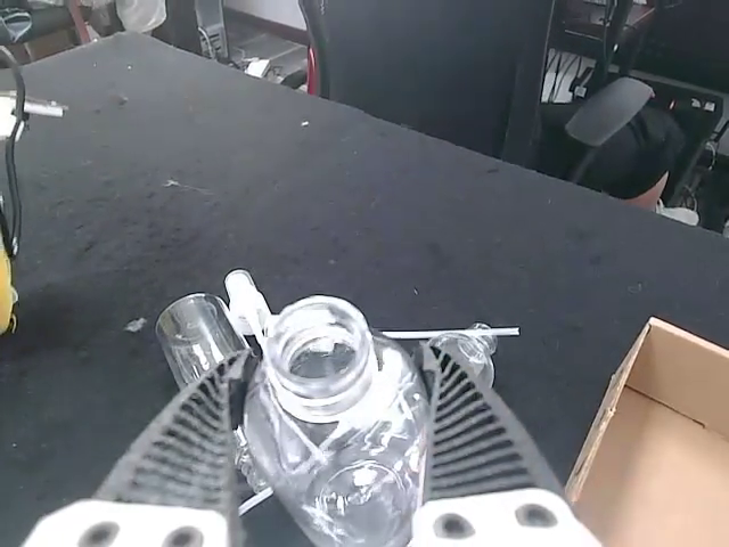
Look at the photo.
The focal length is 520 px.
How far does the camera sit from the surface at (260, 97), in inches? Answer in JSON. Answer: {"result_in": 20.2}
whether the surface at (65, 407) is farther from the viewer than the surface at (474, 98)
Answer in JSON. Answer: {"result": false}
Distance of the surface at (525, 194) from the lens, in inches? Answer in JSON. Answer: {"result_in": 16.1}
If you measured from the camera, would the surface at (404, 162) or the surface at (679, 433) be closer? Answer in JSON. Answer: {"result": "surface at (679, 433)"}
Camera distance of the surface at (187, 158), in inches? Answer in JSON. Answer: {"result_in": 17.2}
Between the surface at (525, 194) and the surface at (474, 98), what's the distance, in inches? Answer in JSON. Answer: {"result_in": 14.1}
